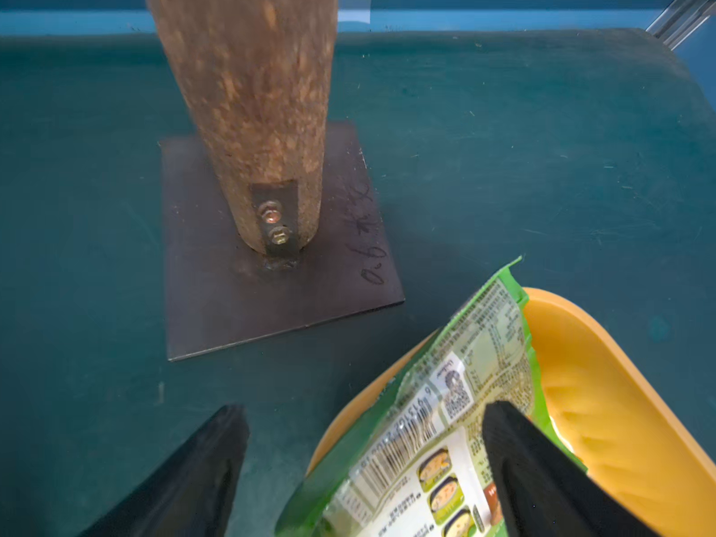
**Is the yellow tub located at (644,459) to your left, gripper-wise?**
No.

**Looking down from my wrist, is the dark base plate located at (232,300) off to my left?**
Yes.

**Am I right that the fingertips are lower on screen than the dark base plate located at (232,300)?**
Yes.

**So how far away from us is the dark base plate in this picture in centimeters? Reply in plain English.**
The image puts the dark base plate at a depth of 18.6 centimeters.

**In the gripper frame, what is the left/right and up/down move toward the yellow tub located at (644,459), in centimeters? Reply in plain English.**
Aligning the claw with the yellow tub located at (644,459) in the gripper's own frame takes 14.3 centimeters right and 6.8 centimeters down.

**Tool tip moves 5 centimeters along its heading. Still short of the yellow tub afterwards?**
No.

